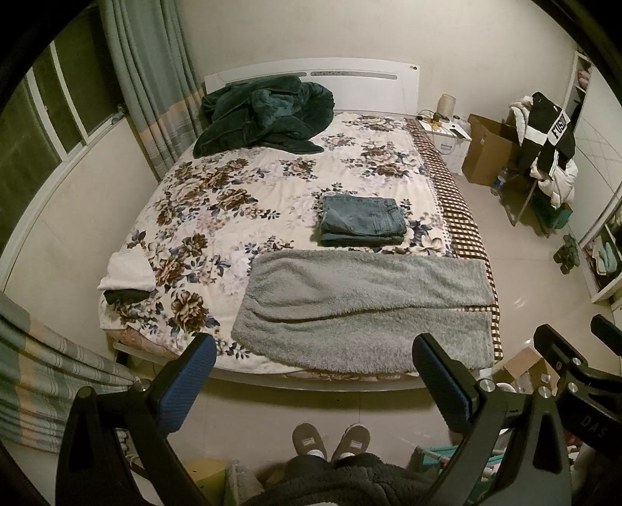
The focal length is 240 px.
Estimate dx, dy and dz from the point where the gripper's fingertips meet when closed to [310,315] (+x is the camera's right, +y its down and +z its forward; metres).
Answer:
(0.012, 0.130, 0.565)

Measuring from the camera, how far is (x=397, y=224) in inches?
31.90

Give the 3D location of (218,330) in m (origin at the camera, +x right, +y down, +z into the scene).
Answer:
(-0.289, 0.231, 0.718)

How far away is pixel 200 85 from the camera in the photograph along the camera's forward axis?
5.047 ft

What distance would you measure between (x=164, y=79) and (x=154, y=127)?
1.331 ft

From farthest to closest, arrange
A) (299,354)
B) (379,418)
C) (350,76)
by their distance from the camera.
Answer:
1. (350,76)
2. (379,418)
3. (299,354)

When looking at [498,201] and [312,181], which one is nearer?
[312,181]

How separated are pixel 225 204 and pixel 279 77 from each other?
3.796ft

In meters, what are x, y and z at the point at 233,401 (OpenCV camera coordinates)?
(-0.388, 0.753, 1.064)

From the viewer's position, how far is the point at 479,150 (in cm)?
142.3

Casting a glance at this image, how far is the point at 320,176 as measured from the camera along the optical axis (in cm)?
109.2

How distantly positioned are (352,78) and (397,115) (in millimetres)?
477

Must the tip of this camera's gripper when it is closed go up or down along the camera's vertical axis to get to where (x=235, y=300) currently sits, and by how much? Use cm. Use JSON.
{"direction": "down", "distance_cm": 10.3}

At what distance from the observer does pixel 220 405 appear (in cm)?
105.1

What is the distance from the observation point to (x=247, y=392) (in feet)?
3.581

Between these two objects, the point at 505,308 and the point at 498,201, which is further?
the point at 498,201

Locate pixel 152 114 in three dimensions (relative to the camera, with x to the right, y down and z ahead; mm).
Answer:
(-1067, -1006, 1166)

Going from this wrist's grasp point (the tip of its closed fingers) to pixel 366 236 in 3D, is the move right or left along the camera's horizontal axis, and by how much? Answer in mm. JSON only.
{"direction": "right", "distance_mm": 202}

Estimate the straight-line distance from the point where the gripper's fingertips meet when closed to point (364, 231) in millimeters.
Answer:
707

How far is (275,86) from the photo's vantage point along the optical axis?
134.4cm

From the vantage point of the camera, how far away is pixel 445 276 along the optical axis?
70.0 cm

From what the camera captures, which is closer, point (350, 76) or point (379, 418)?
point (379, 418)

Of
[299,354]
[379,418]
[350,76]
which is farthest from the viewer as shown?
[350,76]

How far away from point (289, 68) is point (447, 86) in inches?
50.20

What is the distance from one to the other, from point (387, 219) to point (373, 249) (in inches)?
4.96

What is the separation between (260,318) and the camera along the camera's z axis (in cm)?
70.9

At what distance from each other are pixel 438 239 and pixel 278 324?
2.182 feet
